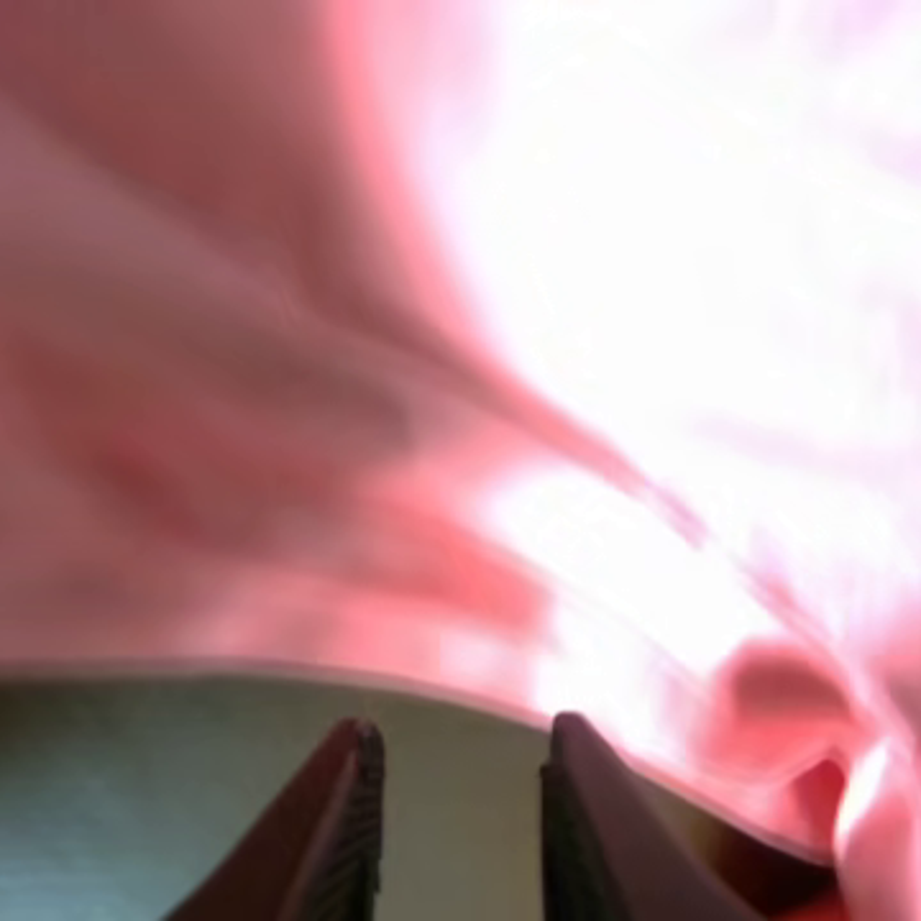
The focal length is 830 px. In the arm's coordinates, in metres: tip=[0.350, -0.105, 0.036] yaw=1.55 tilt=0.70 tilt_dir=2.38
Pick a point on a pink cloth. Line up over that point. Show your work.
Pink cloth: pixel (612, 359)
Spot straight below the gripper: (296, 674)
Offset right in the picture ≈ 0.066 m
Offset up in the picture ≈ 0.058 m
Picture right, in the arm's axes = (cos(yaw), sin(yaw)) = (cos(1.55), sin(1.55)) = (0.021, 1.000)
Picture up, in the arm's axes = (-sin(yaw), cos(yaw)) = (-1.000, 0.021)
Move = offset right * picture right + offset up * picture up = 0.066 * (0.021, 1.000) + 0.058 * (-1.000, 0.021) = (-0.057, 0.067) m
Target = tip + move = (0.350, -0.105) + (-0.057, 0.067) = (0.293, -0.038) m
Distance to move = sqrt((-0.057)^2 + 0.067^2) = 0.088 m
Lined up already (within 0.02 m)? 0.088 >= 0.02, so no
